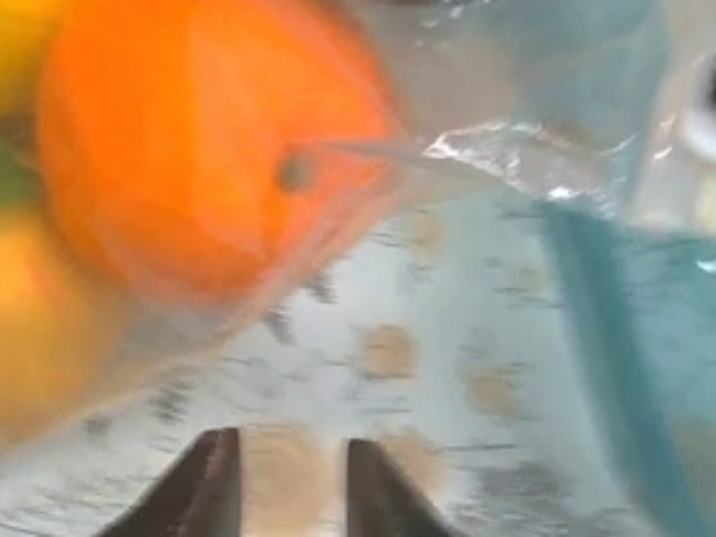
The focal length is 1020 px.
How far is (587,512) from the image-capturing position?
1.143ft

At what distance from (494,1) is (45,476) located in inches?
8.31

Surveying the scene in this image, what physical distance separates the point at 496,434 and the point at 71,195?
185 mm

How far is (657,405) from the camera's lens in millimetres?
361

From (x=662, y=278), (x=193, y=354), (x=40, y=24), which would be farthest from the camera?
(x=662, y=278)

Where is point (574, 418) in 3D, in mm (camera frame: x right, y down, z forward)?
(74, 52, 351)

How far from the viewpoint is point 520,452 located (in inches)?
13.53

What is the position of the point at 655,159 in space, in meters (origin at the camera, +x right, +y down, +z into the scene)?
(0.040, -0.014, 0.140)

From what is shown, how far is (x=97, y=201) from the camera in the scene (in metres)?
0.202

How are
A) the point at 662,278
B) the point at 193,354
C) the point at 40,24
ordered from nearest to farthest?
1. the point at 40,24
2. the point at 193,354
3. the point at 662,278

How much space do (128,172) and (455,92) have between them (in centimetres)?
7.0

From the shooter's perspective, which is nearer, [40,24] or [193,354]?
[40,24]

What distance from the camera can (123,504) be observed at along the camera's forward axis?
30.2cm

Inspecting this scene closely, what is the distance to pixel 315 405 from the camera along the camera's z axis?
12.77 inches

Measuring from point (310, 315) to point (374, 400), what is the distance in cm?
3.5

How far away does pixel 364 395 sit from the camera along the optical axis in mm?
330

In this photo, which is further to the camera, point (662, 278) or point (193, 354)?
point (662, 278)

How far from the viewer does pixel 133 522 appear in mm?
105

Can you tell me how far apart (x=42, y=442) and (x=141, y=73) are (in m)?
0.147

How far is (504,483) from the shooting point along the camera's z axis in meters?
0.340

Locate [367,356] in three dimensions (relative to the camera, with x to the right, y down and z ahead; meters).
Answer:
(0.003, 0.029, 0.332)

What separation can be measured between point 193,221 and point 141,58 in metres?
0.032
